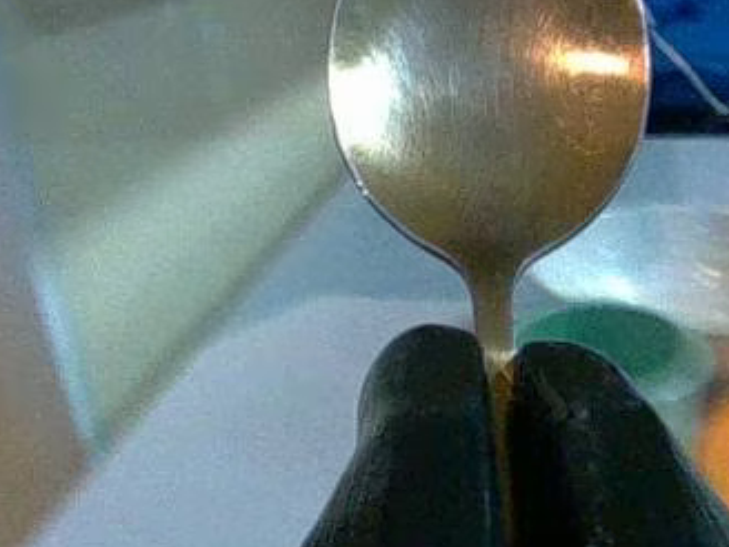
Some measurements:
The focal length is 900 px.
Looking at the surface at column 476, row 512 and the surface at column 725, row 7, the one further back is the surface at column 725, row 7.
The surface at column 176, row 510 sits 412 mm from the camera.
The distance of the surface at column 372, row 141 from the surface at column 725, row 7 is about 927 mm.
The camera sees the surface at column 241, row 172 at a depth of 693 mm.
Seen from the camera, the surface at column 7, row 174 lies at a depth of 449 mm.
